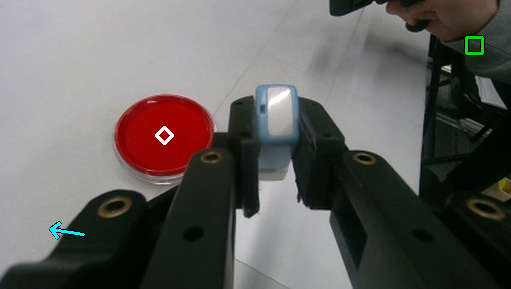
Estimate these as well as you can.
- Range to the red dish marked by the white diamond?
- ~208 mm
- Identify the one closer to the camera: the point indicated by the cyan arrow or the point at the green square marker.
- The point indicated by the cyan arrow
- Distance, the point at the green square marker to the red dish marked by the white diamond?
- ~328 mm
